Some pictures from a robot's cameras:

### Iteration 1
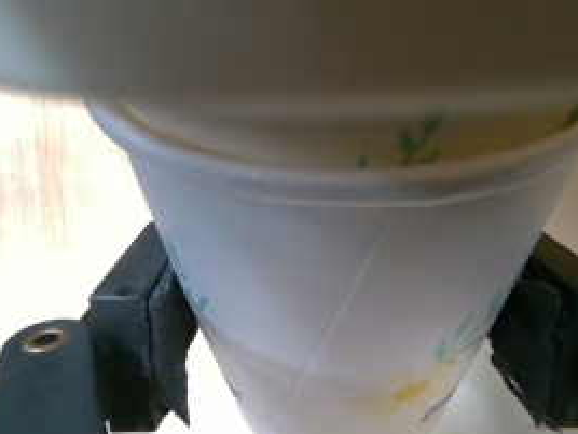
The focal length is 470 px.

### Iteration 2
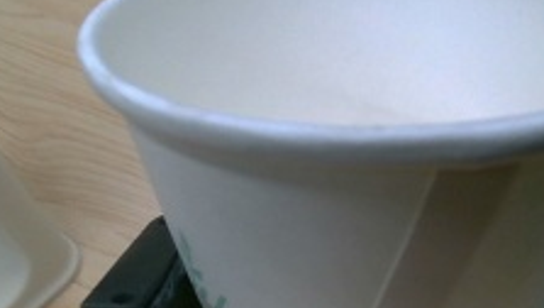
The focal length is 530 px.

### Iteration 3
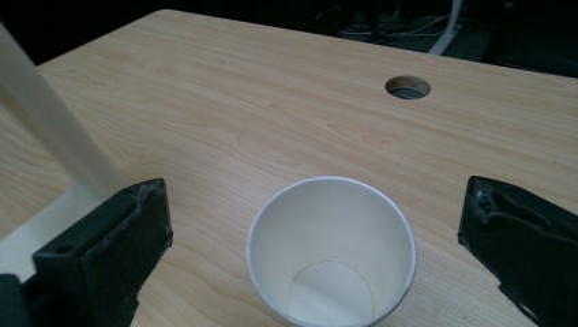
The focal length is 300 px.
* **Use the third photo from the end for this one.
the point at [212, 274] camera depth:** 0.06 meters.
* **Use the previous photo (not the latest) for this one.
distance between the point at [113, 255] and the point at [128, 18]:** 0.16 meters.
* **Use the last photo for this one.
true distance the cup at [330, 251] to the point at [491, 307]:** 0.10 meters.
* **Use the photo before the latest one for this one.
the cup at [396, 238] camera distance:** 0.05 meters.
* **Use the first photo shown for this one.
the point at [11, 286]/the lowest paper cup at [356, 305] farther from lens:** The point at [11, 286].
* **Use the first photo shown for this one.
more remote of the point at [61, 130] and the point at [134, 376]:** The point at [61, 130].
